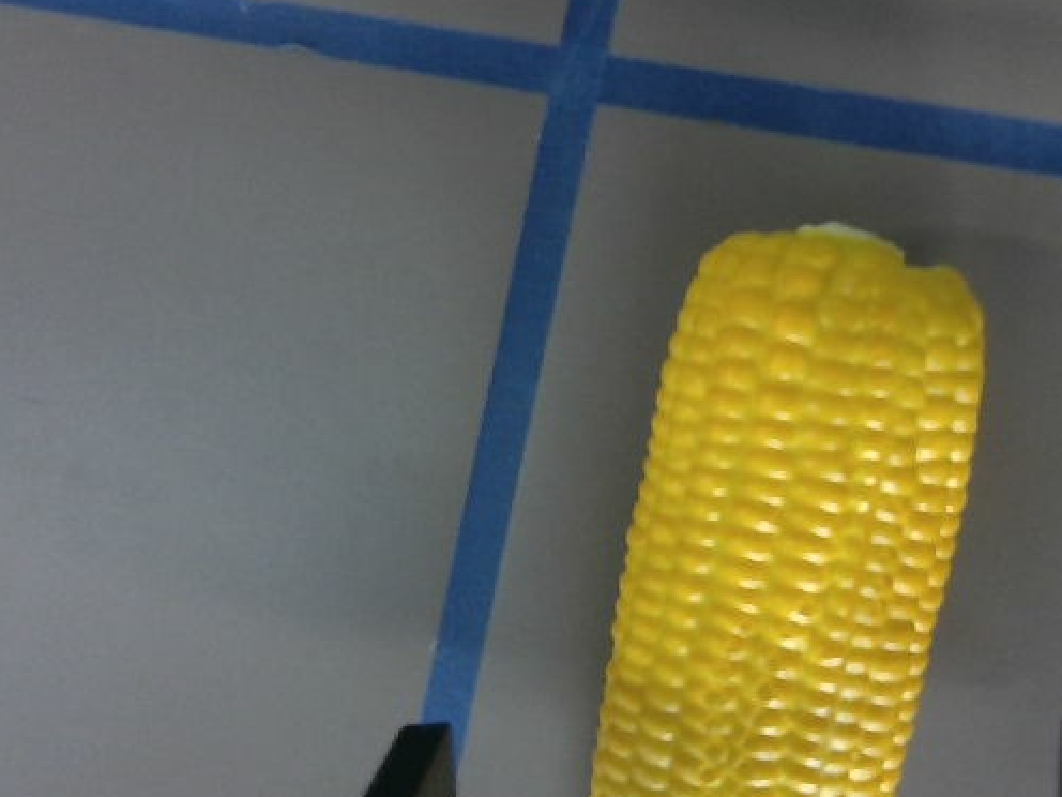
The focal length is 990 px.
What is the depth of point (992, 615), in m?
0.183
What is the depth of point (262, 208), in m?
0.204
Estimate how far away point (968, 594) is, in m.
0.183
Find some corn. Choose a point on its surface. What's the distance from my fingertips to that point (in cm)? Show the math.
Where the fingertips would meet: at (748, 742), depth: about 16.0 cm
Corn: at (806, 555), depth: about 14.4 cm
Forward = object depth - fingertip depth = 14.4 - 16.0 = -1.6 cm
Right of the fingertips: about 0.7 cm
Down from the fingertips: about -3.3 cm
Distance = sqrt(forward^2 + right^2 + down^2) = sqrt((-1.6)^2 + 0.7^2 + (-3.3)^2) = 3.7 cm
